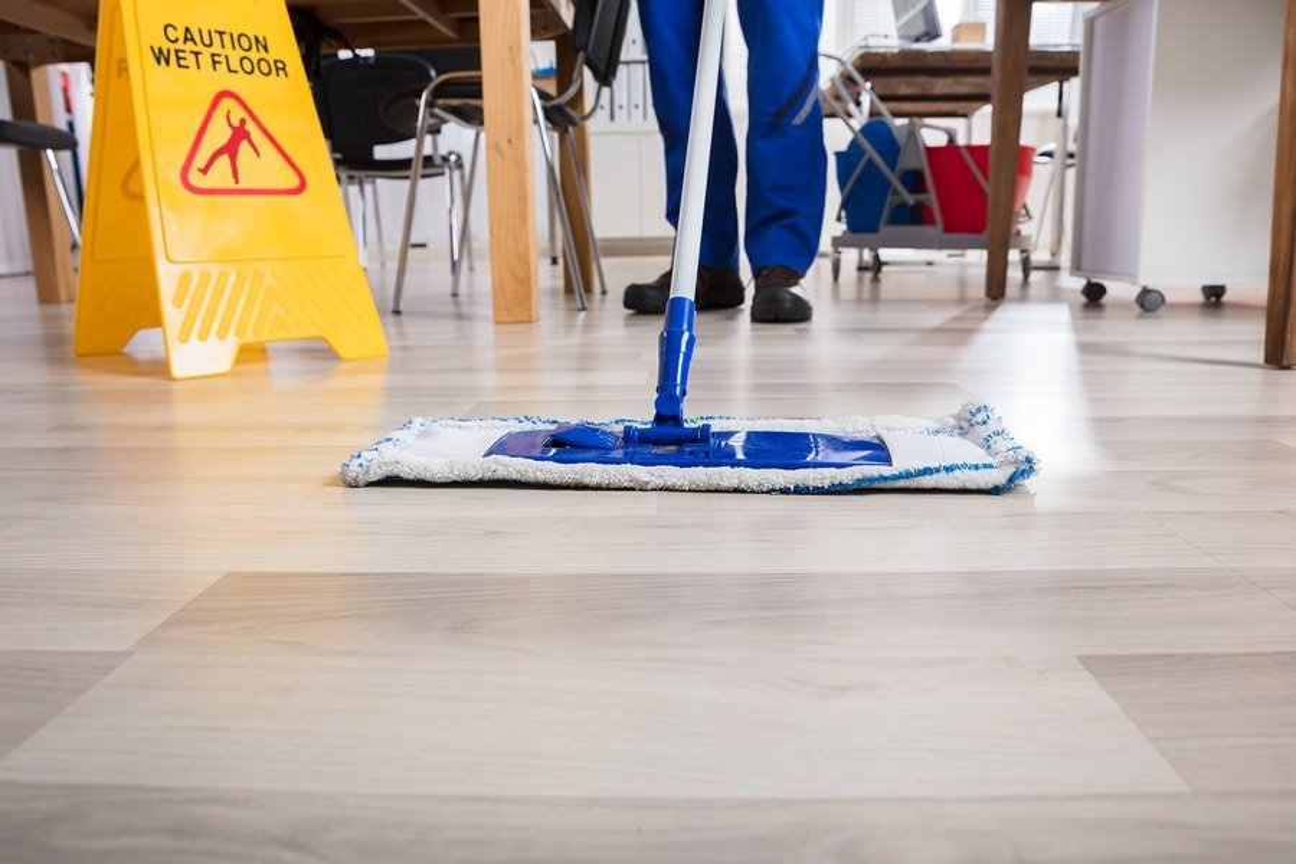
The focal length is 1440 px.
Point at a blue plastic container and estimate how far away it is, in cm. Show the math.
Location: (869, 179)
Endpoints: (866, 232), (873, 120)
Apparent size = √((873 − 866)² + (232 − 120)²) = 112 px
True size ≈ 29.0 cm
Distance from the camera = focal length × true size ÷ apparent size = 1440 × 29.0 ÷ 112 = 372.9 cm
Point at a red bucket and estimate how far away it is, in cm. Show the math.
Location: (968, 186)
Endpoints: (936, 193), (1034, 167)
Apparent size = √((1034 − 936)² + (193 − 167)²) = 101 px
True size ≈ 24.6 cm
Distance from the camera = focal length × true size ÷ apparent size = 1440 × 24.6 ÷ 101 = 350.7 cm
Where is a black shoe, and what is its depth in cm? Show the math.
Location: (706, 298)
Endpoints: (621, 300), (743, 287)
Apparent size = √((743 − 621)² + (300 − 287)²) = 123 px
True size ≈ 23.8 cm
Distance from the camera = focal length × true size ÷ apparent size = 1440 × 23.8 ÷ 123 = 278.6 cm
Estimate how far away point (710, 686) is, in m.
1.364
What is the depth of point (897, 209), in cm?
370.4
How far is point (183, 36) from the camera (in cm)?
212.3
